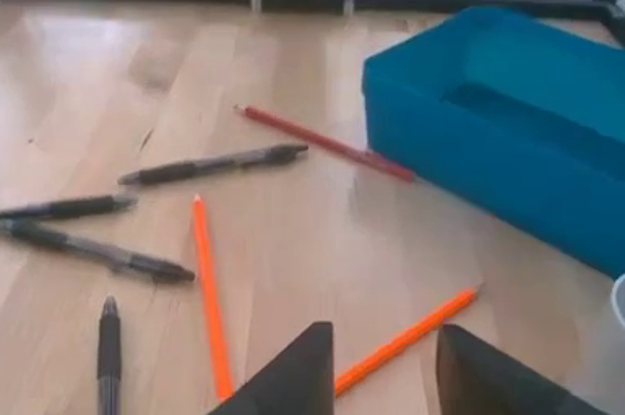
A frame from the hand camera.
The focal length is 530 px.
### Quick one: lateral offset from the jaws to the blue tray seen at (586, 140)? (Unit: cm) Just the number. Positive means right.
20.2

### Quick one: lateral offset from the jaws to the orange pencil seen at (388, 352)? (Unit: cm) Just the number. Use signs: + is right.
1.7

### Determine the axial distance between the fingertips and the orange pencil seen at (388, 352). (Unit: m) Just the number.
0.157

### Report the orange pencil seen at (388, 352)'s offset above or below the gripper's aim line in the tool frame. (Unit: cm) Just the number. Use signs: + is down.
8.7

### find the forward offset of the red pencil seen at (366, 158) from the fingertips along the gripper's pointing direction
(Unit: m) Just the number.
0.320

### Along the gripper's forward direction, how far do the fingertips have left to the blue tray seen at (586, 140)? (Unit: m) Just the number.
0.364

